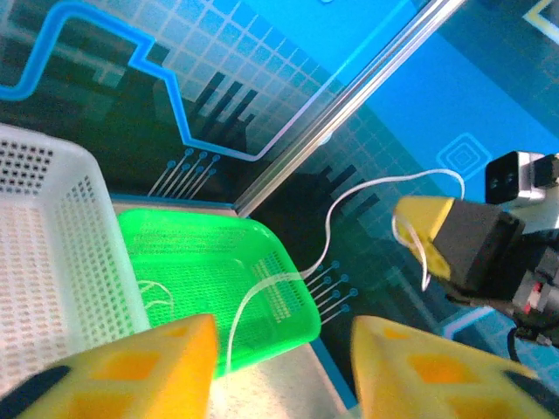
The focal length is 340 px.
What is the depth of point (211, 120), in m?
0.63
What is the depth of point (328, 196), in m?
0.80
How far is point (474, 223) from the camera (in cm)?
23.4
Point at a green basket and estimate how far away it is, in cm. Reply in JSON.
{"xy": [218, 262], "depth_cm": 69.6}
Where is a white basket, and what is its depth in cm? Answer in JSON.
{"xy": [52, 262], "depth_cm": 46.1}
